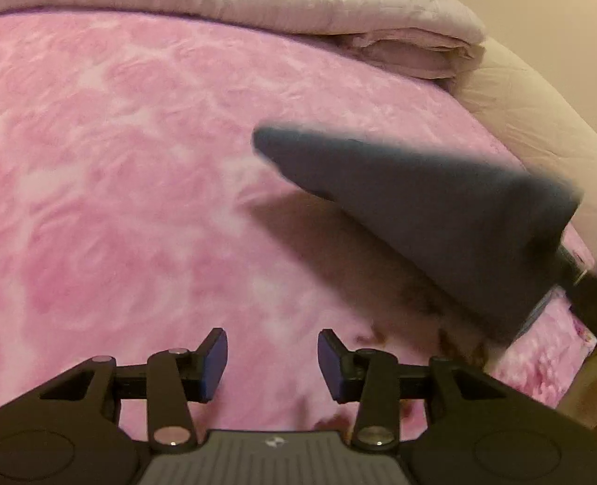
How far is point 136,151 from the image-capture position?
269 millimetres

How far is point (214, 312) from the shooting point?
197mm

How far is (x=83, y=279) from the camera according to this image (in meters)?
0.174

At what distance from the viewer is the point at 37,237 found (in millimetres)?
177

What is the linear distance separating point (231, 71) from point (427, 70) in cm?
72.3

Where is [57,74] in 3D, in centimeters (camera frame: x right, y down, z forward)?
(-28.0, -20.2, 30.0)

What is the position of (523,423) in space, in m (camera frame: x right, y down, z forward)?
(0.048, 0.037, 0.054)

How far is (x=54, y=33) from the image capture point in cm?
35.9

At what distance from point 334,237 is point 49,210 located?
0.220 metres

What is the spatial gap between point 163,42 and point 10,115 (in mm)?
287

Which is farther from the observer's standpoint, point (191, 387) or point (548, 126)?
point (548, 126)

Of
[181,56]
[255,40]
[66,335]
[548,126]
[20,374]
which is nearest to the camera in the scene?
[20,374]

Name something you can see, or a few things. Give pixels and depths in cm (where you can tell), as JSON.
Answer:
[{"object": "pink blanket", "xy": [94, 186], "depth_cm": 22.4}, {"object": "dark blue garment", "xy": [431, 215]}]

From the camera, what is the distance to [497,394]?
69 millimetres

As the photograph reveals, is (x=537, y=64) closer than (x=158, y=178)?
No

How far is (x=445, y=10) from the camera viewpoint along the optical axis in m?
0.728

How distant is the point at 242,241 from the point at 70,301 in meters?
0.124

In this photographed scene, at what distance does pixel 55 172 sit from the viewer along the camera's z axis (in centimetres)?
21.8
